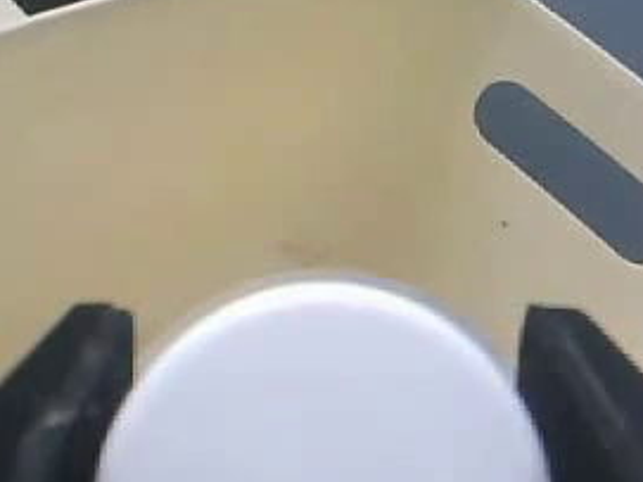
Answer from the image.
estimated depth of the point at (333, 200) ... 0.392 metres
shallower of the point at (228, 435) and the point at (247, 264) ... the point at (228, 435)
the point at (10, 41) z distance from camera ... 0.238 metres
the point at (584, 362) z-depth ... 0.103 metres
